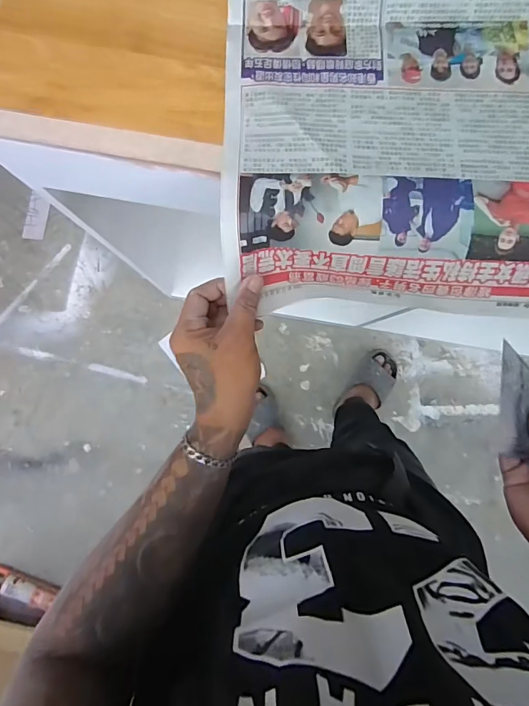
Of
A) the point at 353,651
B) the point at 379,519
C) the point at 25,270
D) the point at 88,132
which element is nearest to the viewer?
the point at 353,651

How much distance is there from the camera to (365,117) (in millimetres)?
349

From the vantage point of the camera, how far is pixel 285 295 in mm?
1296

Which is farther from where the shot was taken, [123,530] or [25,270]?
[25,270]

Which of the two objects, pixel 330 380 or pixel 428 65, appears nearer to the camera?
pixel 428 65

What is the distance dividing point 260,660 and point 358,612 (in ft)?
0.234

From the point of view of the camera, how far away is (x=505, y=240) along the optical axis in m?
0.361

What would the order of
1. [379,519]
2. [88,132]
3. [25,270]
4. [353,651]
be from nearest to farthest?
[353,651] < [88,132] < [379,519] < [25,270]

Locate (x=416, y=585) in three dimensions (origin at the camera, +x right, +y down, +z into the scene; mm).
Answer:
(109, 161, 342)

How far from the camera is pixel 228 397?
1.182 ft

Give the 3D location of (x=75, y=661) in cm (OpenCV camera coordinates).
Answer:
(-13.1, 20.5, 33.4)

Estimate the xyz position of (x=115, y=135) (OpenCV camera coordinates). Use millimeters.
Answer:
(-135, -197, 348)

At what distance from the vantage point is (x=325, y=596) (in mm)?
321

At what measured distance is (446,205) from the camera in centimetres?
35.0

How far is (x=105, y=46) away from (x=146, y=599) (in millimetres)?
475

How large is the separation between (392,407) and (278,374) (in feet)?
1.178

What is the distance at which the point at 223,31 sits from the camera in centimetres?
35.1

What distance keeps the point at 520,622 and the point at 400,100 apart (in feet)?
1.371

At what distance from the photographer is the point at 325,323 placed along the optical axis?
1.331 m

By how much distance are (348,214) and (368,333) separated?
3.323 ft

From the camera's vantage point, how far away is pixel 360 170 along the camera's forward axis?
34.7 cm

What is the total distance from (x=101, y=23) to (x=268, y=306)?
977 mm

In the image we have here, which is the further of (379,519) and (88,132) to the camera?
(379,519)
